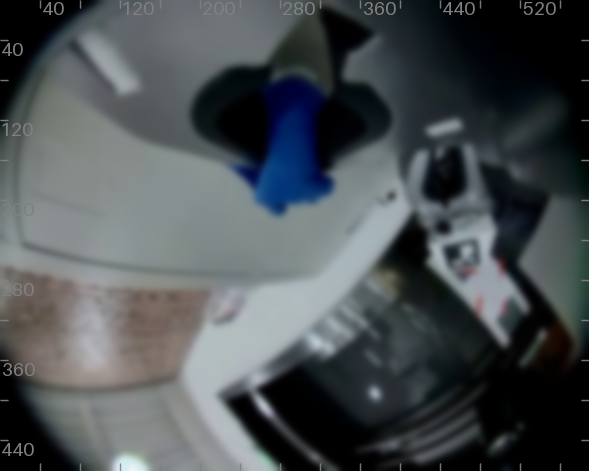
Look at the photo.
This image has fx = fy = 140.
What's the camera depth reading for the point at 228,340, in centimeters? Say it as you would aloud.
seventy-seven centimetres

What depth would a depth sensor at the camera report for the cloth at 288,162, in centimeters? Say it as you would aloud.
eight centimetres

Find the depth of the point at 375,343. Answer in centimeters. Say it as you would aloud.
fifty-two centimetres

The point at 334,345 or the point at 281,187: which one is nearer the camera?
the point at 281,187

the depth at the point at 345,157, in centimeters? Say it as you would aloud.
seven centimetres

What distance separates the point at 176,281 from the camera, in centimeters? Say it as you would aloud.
twelve centimetres

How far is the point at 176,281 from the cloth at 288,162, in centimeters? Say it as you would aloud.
sixteen centimetres

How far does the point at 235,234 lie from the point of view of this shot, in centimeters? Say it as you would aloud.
fourteen centimetres

